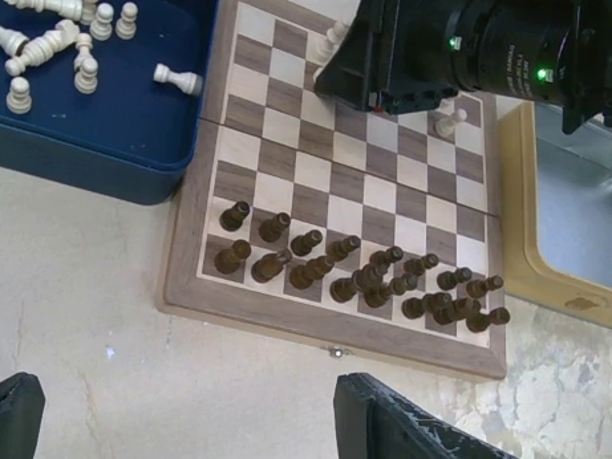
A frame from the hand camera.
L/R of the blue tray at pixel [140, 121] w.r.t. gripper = left
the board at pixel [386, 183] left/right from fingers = right 141mm
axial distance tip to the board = 298mm
